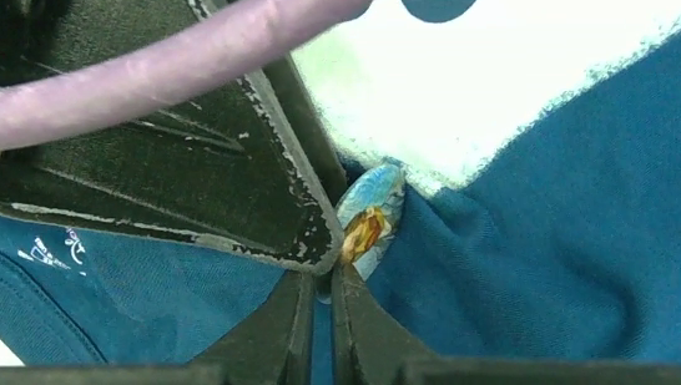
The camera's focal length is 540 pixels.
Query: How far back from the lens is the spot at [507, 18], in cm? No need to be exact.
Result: 16 cm.
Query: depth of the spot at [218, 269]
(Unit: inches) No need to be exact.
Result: 7 in.
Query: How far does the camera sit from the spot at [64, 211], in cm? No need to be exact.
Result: 11 cm.
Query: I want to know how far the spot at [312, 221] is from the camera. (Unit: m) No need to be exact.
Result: 0.12 m.
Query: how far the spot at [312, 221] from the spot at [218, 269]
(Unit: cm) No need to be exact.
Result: 7 cm.
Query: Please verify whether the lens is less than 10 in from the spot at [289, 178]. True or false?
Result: True.
